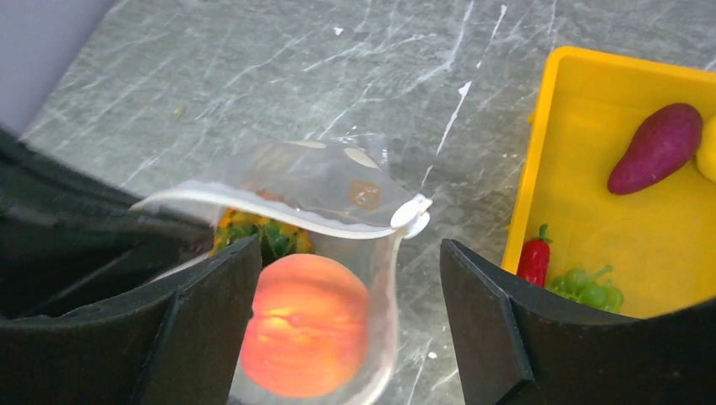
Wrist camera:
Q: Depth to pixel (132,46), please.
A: about 494 millimeters
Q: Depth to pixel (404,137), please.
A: about 424 millimeters
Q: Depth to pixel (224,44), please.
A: about 478 millimeters
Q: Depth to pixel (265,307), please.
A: about 193 millimeters
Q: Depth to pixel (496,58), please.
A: about 433 millimeters
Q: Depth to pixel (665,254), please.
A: about 363 millimeters
